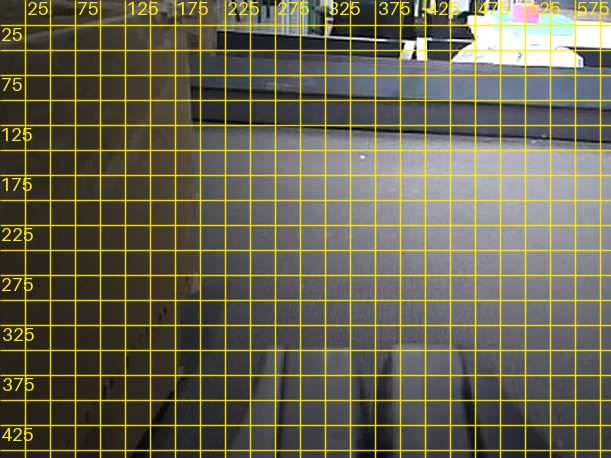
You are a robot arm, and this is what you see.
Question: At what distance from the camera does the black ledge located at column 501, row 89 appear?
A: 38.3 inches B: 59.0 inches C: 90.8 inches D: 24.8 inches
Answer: A: 38.3 inches

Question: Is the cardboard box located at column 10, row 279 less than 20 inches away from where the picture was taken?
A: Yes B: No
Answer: A: Yes

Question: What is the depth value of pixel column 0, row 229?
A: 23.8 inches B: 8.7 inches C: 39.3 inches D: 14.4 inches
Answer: B: 8.7 inches

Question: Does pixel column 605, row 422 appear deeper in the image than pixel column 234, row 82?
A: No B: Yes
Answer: A: No

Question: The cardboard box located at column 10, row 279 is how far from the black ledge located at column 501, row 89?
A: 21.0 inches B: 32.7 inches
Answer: B: 32.7 inches

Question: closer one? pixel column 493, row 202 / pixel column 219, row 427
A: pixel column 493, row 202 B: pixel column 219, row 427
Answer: B: pixel column 219, row 427

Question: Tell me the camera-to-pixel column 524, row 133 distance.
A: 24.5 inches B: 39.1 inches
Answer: B: 39.1 inches

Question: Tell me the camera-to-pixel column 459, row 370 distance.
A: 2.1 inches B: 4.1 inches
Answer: B: 4.1 inches

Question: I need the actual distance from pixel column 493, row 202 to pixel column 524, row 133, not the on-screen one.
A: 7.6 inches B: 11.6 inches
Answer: B: 11.6 inches

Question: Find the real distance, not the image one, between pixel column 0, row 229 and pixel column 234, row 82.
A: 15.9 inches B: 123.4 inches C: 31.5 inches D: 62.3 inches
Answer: C: 31.5 inches

